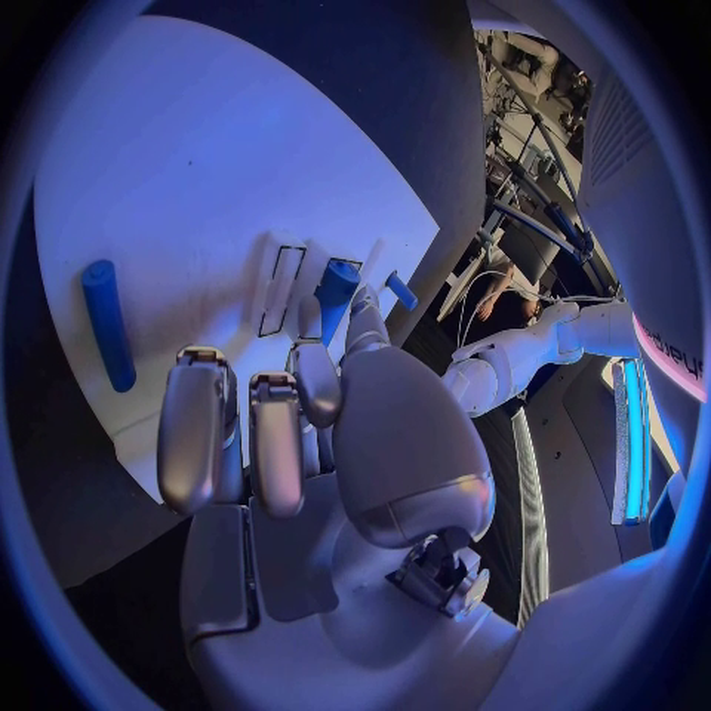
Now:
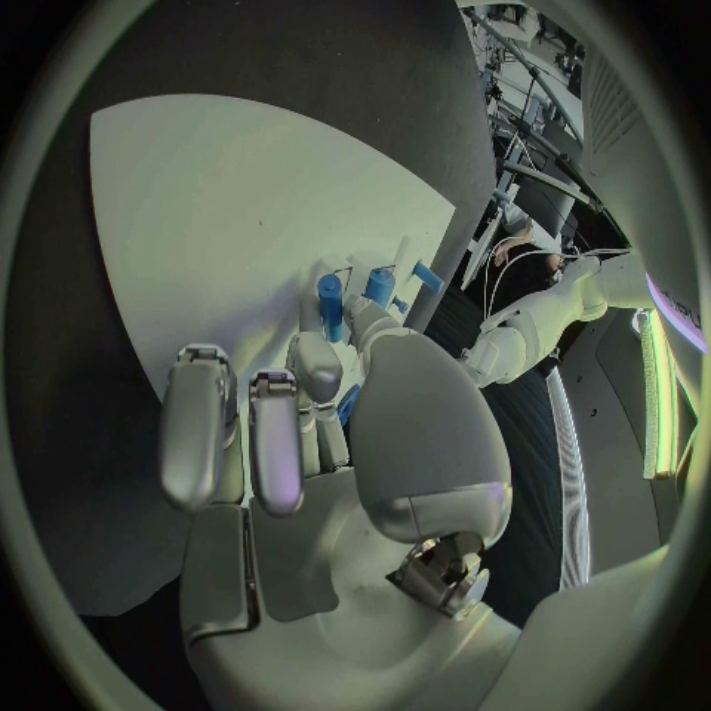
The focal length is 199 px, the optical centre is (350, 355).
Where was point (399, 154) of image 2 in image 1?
[382, 141]
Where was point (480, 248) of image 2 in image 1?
[460, 283]
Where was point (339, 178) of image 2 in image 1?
[305, 140]
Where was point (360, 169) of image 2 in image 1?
[332, 139]
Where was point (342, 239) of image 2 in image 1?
[302, 215]
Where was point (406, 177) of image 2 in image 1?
[388, 170]
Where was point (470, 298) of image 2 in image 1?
[444, 332]
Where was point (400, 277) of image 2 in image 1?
[371, 284]
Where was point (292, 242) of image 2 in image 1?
[236, 199]
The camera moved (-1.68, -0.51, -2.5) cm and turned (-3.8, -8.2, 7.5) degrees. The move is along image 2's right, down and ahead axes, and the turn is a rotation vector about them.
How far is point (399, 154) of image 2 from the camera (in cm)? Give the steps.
Match in image 1: (382, 141)
Lens distortion: too large to triangulate
Depth by eye ~ 11.9 cm
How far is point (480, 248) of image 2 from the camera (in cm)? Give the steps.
Match in image 1: (460, 283)
Lens distortion: too large to triangulate
Depth by eye ~ 127.1 cm
